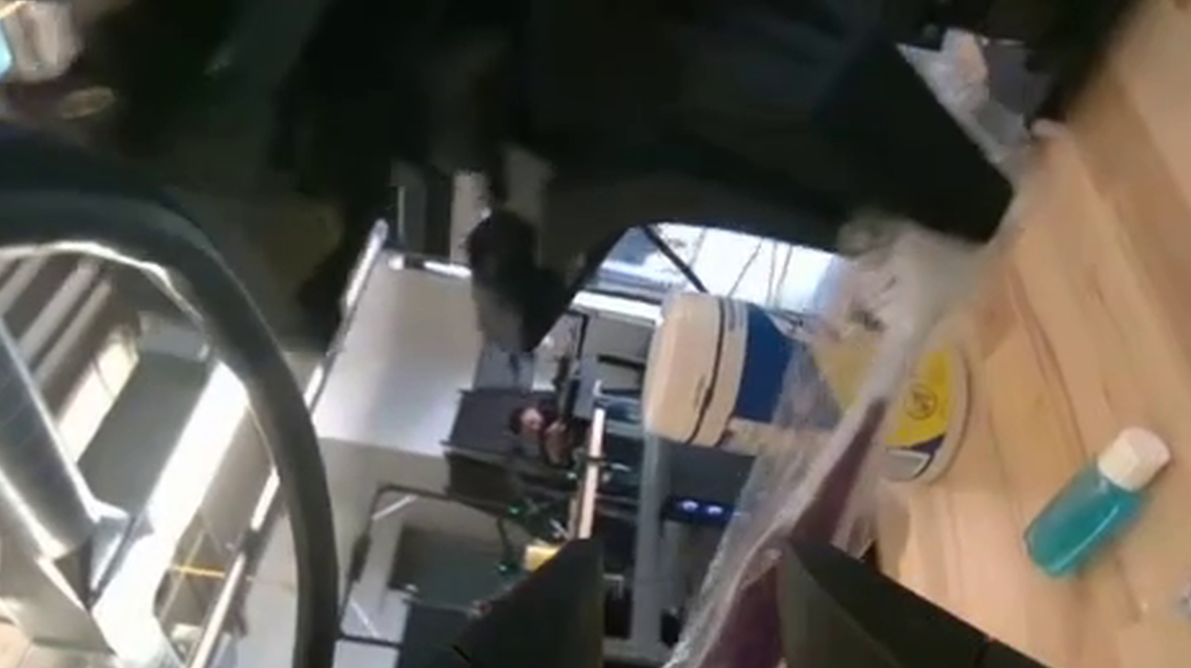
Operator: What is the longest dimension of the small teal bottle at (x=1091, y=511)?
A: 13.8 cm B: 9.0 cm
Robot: B
